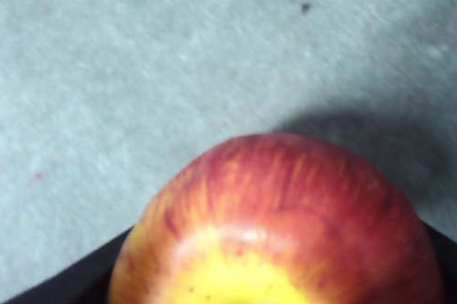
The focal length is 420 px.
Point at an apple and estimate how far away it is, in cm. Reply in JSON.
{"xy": [279, 243], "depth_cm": 7.0}
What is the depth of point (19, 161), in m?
0.150
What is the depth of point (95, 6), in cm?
14.5
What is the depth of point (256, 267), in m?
0.070
